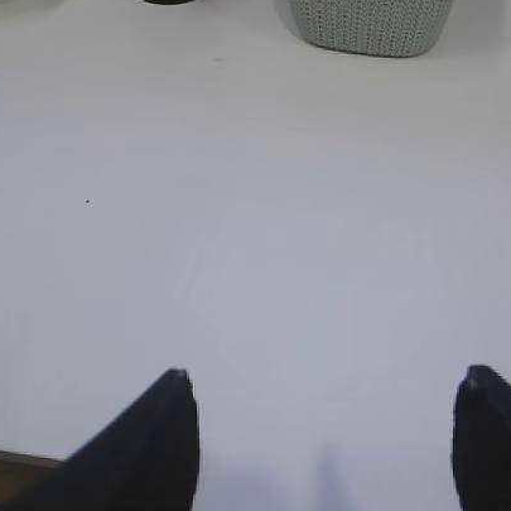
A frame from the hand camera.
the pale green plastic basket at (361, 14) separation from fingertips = 43.6 cm.
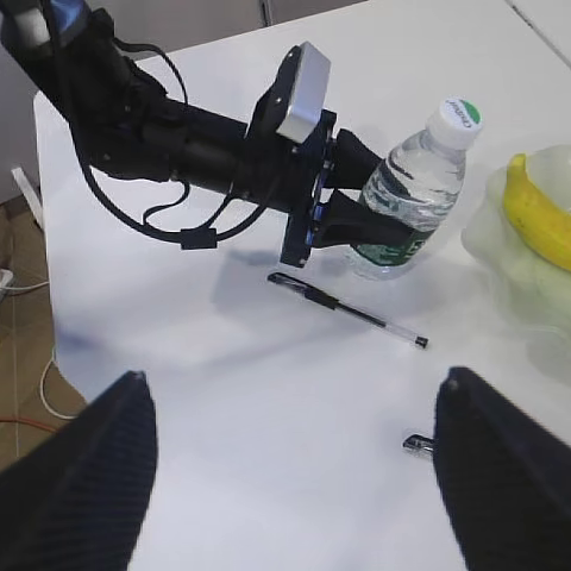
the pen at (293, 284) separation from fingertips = 40.9 cm.
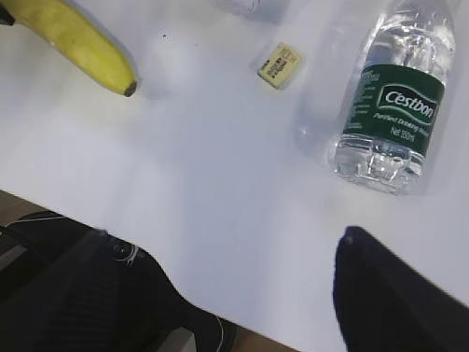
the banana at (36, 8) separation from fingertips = 31.2 cm.
